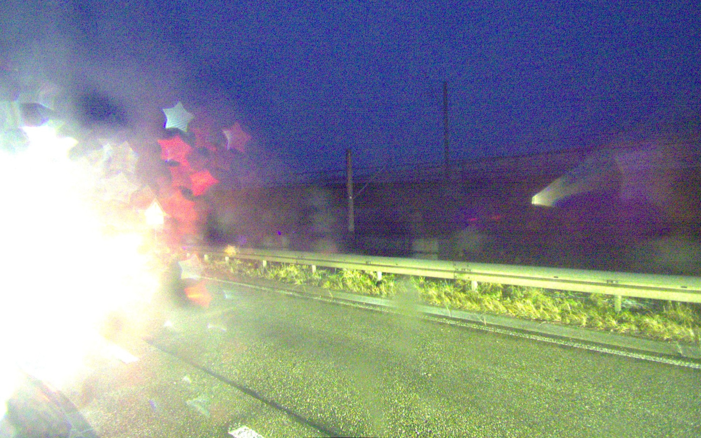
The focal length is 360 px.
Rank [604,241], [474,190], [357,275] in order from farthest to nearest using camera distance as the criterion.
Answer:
[604,241], [474,190], [357,275]

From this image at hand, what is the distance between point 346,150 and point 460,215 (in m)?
14.0

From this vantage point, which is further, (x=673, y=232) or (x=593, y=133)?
(x=593, y=133)

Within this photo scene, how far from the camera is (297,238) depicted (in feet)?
128

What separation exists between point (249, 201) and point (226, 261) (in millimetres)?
19827

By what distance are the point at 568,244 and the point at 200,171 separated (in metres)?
20.4

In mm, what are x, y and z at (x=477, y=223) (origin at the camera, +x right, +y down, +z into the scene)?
(9110, 414, 24994)

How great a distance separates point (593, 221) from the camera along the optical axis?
20330 mm

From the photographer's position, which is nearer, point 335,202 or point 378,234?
point 335,202

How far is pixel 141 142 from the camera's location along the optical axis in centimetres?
1571

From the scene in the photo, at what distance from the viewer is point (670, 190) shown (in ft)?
40.9

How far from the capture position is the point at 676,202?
13.7 m

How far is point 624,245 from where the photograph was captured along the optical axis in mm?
19356

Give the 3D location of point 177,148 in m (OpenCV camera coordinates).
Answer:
(-7.53, -3.05, 16.40)

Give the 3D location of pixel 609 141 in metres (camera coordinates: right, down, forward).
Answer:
(14.25, -3.99, 19.62)

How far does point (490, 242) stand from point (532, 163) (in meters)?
5.55

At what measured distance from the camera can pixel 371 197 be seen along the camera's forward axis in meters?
21.1

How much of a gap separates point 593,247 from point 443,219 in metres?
9.35

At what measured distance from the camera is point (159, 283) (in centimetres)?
854

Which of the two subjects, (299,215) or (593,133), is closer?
(593,133)

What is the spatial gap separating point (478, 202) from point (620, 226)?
8.07 metres

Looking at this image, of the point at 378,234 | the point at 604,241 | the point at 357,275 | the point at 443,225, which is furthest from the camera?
the point at 378,234

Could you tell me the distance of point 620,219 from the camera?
19.5m
